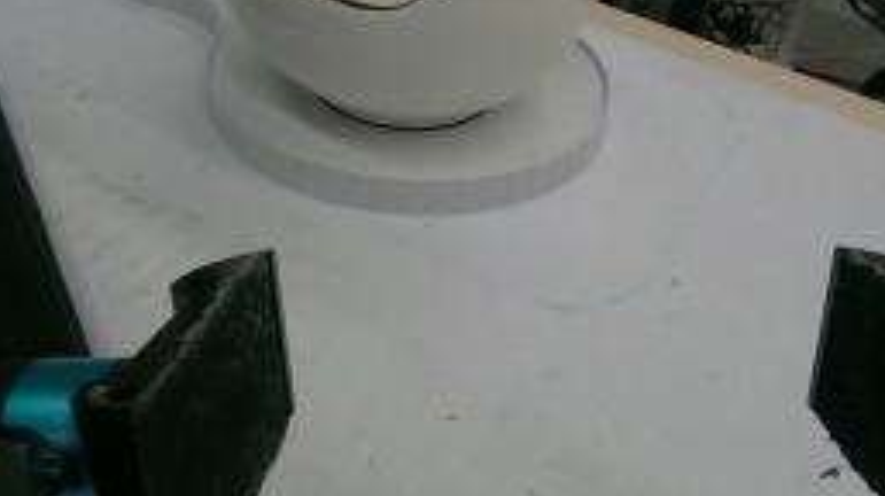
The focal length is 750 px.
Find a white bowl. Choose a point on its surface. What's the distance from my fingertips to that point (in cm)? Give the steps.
Where the fingertips would meet: pixel (550, 380), depth: about 11.2 cm
White bowl: pixel (414, 18), depth: about 22.2 cm
Forward = object depth - fingertip depth = 22.2 - 11.2 = 11.0 cm
Right of the fingertips: about -3.2 cm
Down from the fingertips: about -10.1 cm
Total distance = sqrt(forward^2 + right^2 + down^2) = sqrt(11.0^2 + (-3.2)^2 + (-10.1)^2) = 15.3 cm
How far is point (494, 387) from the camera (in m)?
0.216
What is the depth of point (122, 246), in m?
0.240
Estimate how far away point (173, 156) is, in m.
0.275
